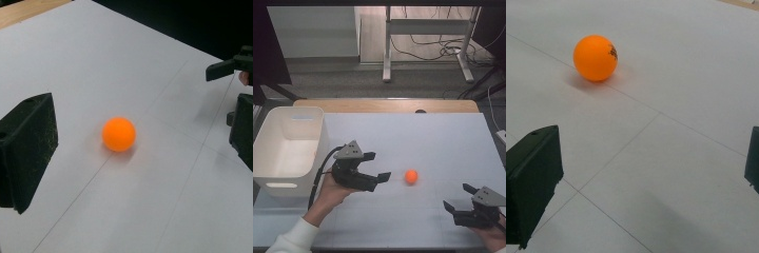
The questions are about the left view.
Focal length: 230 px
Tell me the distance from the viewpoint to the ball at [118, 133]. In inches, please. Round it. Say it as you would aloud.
Ten inches
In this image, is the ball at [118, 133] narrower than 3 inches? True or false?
True
